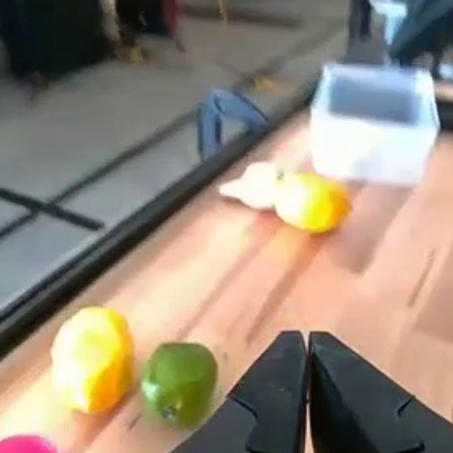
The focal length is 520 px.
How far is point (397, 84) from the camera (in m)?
0.643
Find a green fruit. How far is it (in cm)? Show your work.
Pixel: (179, 381)
Endpoints: (168, 421), (188, 343)
Size in the image = √((188 - 168)² + (421 - 343)²) = 81 px
Actual size ≈ 4.5 cm
Depth = focal length × actual size / size in the image = 520 × 4.5 / 81 = 28.9 cm
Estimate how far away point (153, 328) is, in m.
0.369
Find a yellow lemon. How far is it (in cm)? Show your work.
Pixel: (92, 344)
Endpoints: (92, 307), (92, 412)
Size in the image = 412 - 307 = 105 px
Actual size ≈ 6.2 cm
Depth = focal length × actual size / size in the image = 520 × 6.2 / 105 = 30.7 cm
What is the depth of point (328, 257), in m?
0.440
